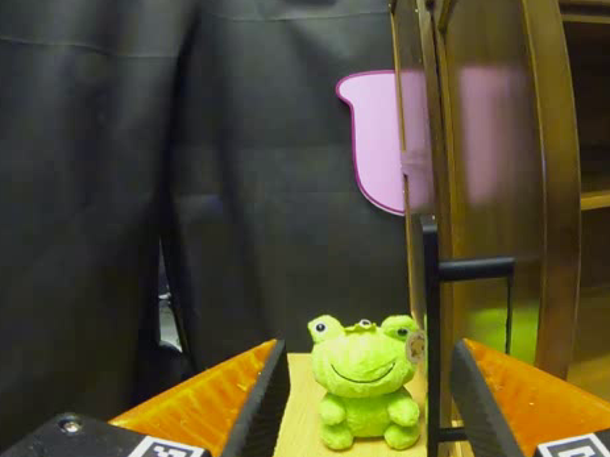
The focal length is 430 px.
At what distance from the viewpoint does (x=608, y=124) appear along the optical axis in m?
0.64

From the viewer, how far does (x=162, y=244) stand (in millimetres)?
708

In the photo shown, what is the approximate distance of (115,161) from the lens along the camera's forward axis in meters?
0.48

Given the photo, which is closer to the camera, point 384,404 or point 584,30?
point 584,30

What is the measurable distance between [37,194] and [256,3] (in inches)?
23.76

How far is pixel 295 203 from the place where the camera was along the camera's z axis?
0.80 metres

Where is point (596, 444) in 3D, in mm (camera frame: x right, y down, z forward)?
(57, 57, 63)

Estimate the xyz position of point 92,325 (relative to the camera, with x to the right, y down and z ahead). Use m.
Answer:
(-0.246, 0.136, 0.436)

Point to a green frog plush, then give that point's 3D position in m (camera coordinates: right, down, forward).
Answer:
(364, 381), at (0.068, 0.227, 0.511)

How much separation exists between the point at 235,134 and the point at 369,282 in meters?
0.42

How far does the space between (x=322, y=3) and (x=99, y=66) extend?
47.3 cm

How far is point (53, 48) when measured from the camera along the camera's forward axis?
1.261ft

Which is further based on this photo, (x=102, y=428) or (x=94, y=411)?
(x=94, y=411)

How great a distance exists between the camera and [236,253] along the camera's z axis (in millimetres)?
791

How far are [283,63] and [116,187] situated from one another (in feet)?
1.45

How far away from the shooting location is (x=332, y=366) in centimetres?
52.3

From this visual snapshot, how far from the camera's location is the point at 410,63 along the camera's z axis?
462 millimetres

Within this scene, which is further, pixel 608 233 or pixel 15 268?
pixel 608 233
